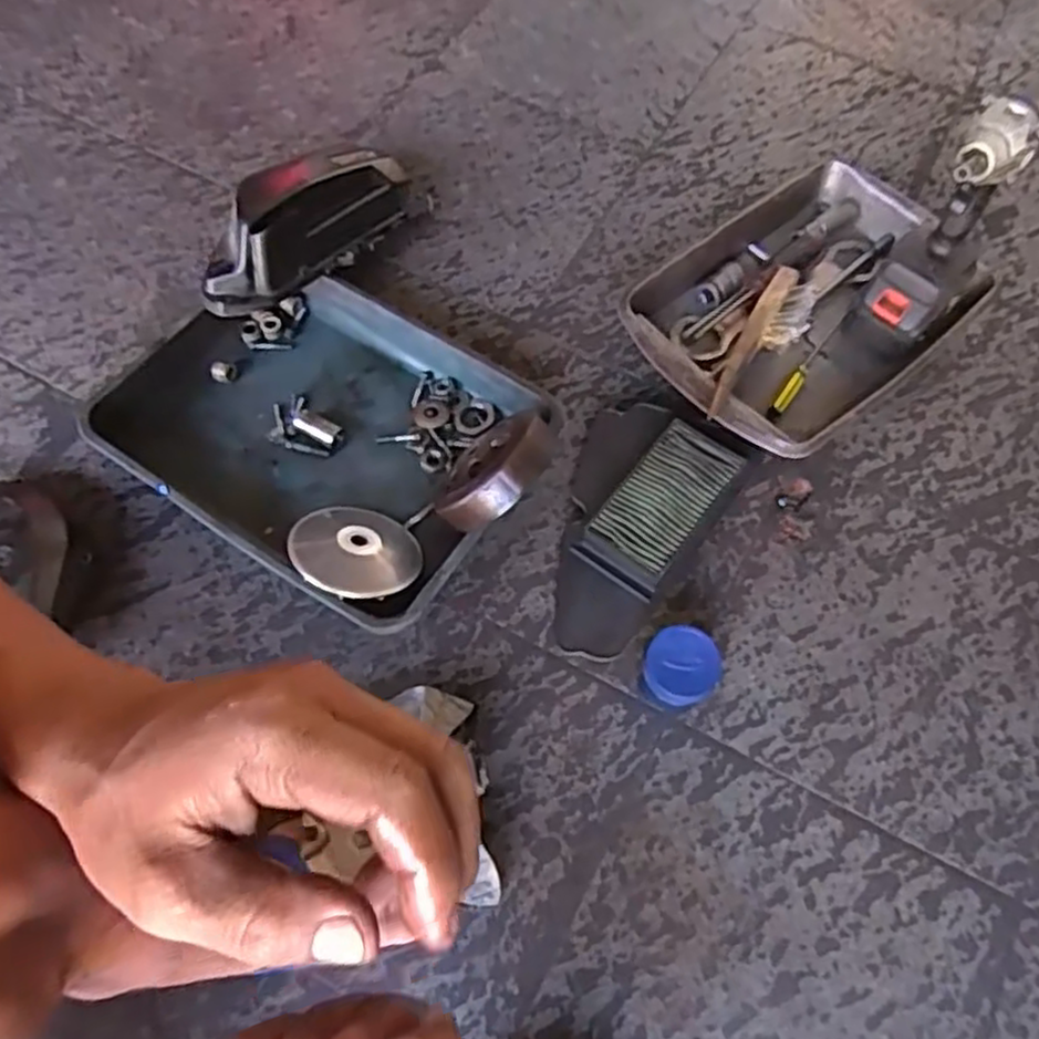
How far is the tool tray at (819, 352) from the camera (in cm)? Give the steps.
Edge pixels: (689, 405), (929, 210)
True size ~ 31.1 cm
Size in pixels = sqrt((929 - 689)**2 + (405 - 210)**2) = 309 px
Focal length ~ 820 px
Depth = focal length * true size / size in pixels = 820 * 31.1 / 309 = 82.5 cm
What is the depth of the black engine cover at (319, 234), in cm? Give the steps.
Edge pixels: (202, 296), (408, 174)
True size ~ 23.1 cm
Size in pixels = sqrt((408 - 202)**2 + (296 - 174)**2) = 239 px
Depth = focal length * true size / size in pixels = 820 * 23.1 / 239 = 79.3 cm
